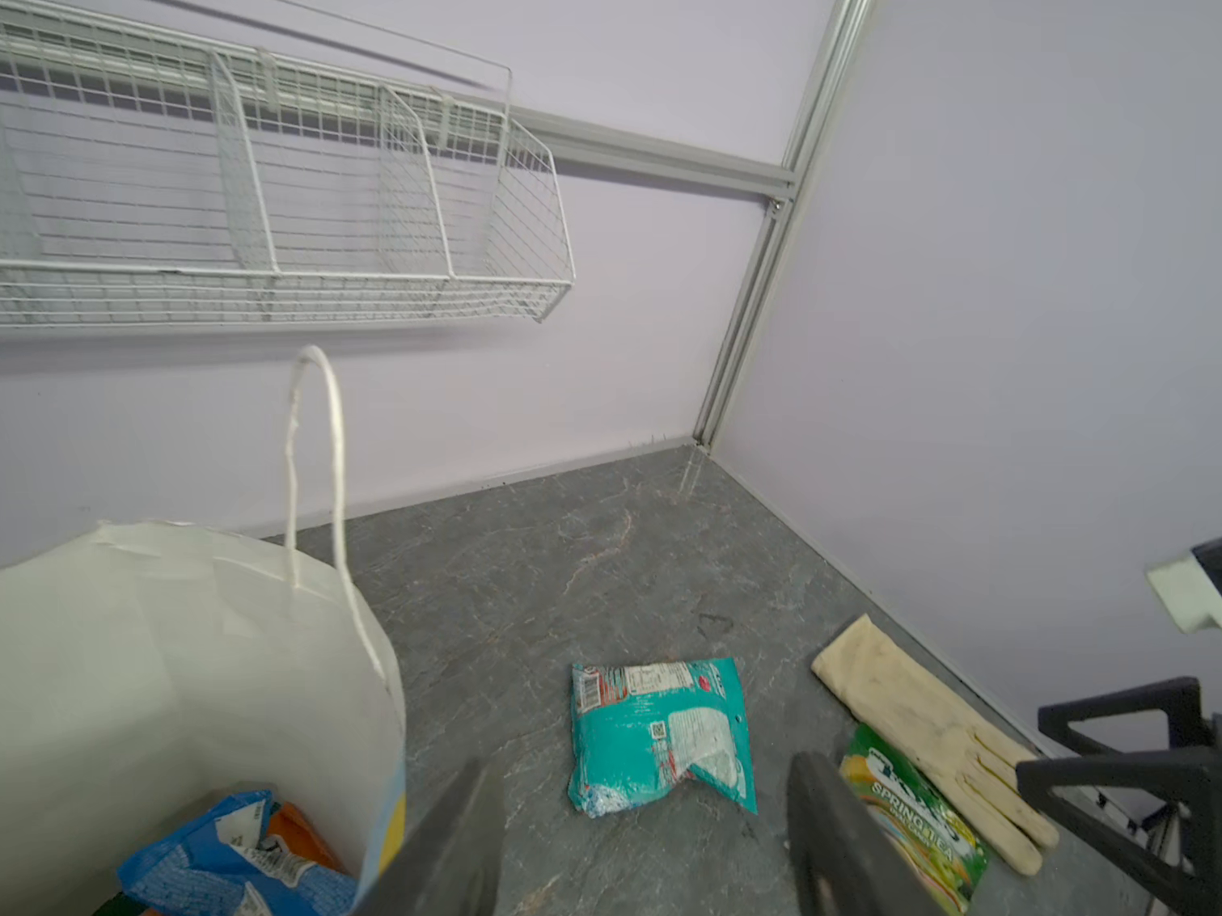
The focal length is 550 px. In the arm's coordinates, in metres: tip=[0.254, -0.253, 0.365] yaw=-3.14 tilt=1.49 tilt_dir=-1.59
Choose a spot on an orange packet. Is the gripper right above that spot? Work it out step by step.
Orange packet: at (296, 831)
Where the gripper would land: below the picture
Gap right in the picture ≈ -0.124 m
Gap up in the picture ≈ 0.104 m
Picture right, in the arm's axes = (cos(yaw), sin(yaw)) = (cos(-3.14), sin(-3.14)) = (-1.000, -0.002)
Picture up, in the arm's axes = (-sin(yaw), cos(yaw)) = (0.002, -1.000)
Move = gap right * picture right + gap up * picture up = -0.124 * (-1.000, -0.002) + 0.104 * (0.002, -1.000) = (0.124, -0.104) m
Target = tip + move = (0.254, -0.253) + (0.124, -0.104) = (0.378, -0.357) m
Distance to move = sqrt(0.124^2 + (-0.104)^2) = 0.162 m
Lined up (within 0.02 m)? 0.162 >= 0.02, so no
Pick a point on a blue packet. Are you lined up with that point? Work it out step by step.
Blue packet: at (221, 875)
Where the gripper would land: below the picture
Gap right in the picture ≈ -0.138 m
Gap up in the picture ≈ 0.071 m
Picture right, in the arm's axes = (cos(yaw), sin(yaw)) = (cos(-3.14), sin(-3.14)) = (-1.000, -0.002)
Picture up, in the arm's axes = (-sin(yaw), cos(yaw)) = (0.002, -1.000)
Move = gap right * picture right + gap up * picture up = -0.138 * (-1.000, -0.002) + 0.071 * (0.002, -1.000) = (0.138, -0.071) m
Target = tip + move = (0.254, -0.253) + (0.138, -0.071) = (0.392, -0.324) m
Distance to move = sqrt(0.138^2 + (-0.071)^2) = 0.155 m
Lined up (within 0.02 m)? 0.155 >= 0.02, so no
